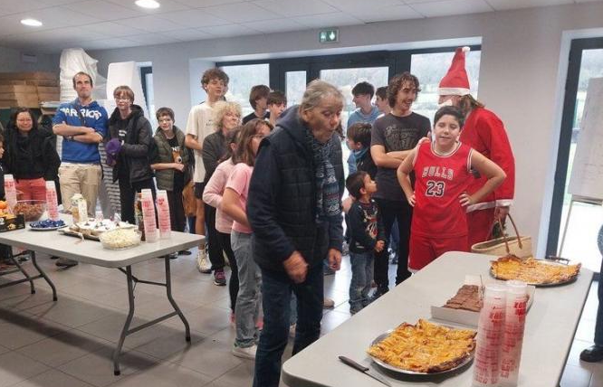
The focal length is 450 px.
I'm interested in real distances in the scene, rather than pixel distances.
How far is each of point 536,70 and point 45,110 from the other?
5985 millimetres

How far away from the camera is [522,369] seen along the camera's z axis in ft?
3.37

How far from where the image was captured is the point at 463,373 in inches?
39.8

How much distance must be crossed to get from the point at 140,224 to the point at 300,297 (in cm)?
113

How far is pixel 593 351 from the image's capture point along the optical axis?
8.45ft

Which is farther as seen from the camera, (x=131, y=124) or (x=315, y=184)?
(x=131, y=124)

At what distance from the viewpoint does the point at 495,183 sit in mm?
2270

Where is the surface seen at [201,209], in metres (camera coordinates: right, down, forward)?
(-0.90, 0.14, 4.03)

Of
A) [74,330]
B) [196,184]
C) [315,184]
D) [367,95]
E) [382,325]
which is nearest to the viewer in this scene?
[382,325]

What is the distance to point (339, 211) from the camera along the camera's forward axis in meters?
1.89

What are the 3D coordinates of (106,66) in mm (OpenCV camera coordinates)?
(-2906, -1894, 6678)

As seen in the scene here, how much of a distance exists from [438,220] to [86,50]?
632 cm

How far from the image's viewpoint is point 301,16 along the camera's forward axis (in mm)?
4383

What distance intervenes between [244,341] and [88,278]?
2.03 metres

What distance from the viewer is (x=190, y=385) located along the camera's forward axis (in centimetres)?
227

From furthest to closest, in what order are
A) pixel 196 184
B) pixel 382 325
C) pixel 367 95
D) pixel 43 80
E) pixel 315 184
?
pixel 43 80, pixel 367 95, pixel 196 184, pixel 315 184, pixel 382 325

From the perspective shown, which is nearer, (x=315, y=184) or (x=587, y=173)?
(x=315, y=184)

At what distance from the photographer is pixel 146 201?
92.0 inches

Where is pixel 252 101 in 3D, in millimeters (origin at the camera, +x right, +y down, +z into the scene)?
(-387, -719, 3522)

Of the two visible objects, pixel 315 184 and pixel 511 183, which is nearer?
pixel 315 184

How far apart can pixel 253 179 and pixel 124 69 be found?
4866 millimetres

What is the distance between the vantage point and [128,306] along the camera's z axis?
3267mm

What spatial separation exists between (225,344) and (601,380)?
206 cm
